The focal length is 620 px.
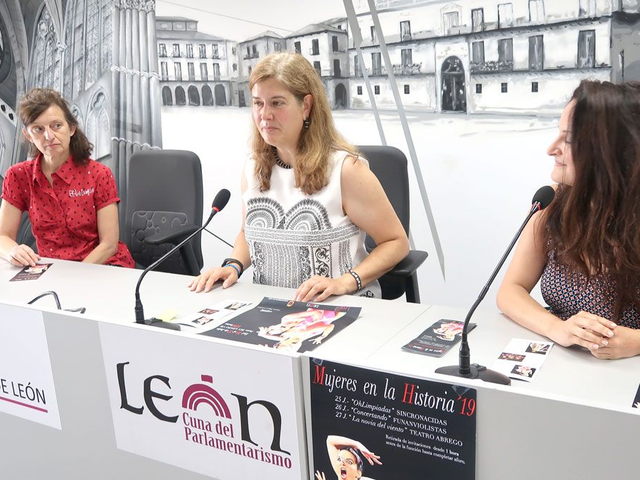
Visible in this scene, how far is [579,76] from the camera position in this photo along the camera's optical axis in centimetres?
252

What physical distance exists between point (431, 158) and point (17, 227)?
5.89ft

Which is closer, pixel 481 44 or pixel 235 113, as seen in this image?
pixel 481 44

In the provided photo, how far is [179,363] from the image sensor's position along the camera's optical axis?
1.03 m

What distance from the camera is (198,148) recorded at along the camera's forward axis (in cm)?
361

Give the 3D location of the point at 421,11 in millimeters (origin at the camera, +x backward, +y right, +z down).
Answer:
(-2818, 461, -1036)

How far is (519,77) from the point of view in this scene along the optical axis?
2.64m

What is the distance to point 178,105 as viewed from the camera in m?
3.62

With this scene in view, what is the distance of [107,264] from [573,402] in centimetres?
189

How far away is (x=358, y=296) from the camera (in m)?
1.76

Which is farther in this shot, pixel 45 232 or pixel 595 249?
pixel 45 232

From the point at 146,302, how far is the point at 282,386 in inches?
34.0

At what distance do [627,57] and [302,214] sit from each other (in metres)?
1.52

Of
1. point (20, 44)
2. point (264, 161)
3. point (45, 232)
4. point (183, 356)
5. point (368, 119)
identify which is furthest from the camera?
point (20, 44)

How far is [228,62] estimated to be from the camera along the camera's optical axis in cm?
340

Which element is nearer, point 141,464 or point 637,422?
point 637,422

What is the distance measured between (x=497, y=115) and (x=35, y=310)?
215 centimetres

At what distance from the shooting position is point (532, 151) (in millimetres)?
2673

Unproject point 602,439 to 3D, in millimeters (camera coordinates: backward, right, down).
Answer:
(-739, 340, 240)

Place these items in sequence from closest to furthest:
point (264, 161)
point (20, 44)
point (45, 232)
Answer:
point (264, 161) → point (45, 232) → point (20, 44)

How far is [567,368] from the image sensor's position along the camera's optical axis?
1148 mm

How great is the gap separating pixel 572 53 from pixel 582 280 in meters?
1.47

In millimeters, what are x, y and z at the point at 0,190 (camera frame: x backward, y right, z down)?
(-4458, -2233, -348)
